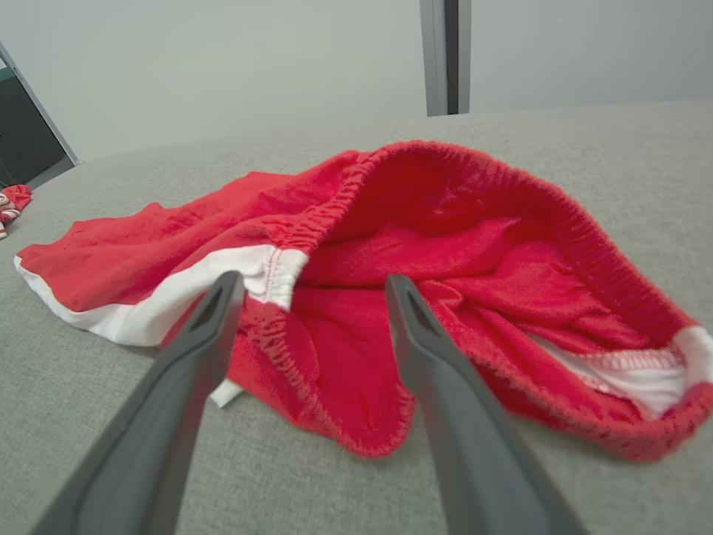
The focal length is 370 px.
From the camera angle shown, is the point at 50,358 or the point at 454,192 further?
the point at 50,358

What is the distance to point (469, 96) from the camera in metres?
0.62

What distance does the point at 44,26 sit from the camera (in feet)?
2.29

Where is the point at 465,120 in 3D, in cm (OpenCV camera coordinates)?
(9.9, -13.5, 34.1)

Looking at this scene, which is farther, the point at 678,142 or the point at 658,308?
the point at 678,142

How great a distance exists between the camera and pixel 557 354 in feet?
0.47

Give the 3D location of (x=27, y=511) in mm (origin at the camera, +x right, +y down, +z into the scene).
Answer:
(-142, 106, 137)

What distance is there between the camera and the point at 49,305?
21.8 cm

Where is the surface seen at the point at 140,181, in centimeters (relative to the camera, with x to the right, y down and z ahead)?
(-24.4, -9.7, 38.3)

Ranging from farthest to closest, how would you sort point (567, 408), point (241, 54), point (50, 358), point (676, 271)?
point (241, 54) > point (50, 358) > point (676, 271) > point (567, 408)

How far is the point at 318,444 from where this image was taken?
13.7cm

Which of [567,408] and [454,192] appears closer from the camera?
[567,408]

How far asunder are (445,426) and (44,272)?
0.949 ft

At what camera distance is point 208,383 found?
77mm

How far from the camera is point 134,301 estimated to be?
18.9cm

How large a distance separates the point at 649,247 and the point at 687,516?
0.382 feet

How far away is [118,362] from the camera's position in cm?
18.4

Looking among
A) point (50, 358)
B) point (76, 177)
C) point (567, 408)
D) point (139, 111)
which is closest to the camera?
point (567, 408)

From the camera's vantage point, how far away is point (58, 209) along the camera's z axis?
374 mm

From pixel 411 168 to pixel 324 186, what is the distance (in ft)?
0.12

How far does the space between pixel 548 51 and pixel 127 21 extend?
760mm

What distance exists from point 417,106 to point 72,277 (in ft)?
1.94

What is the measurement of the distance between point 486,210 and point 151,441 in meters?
0.13
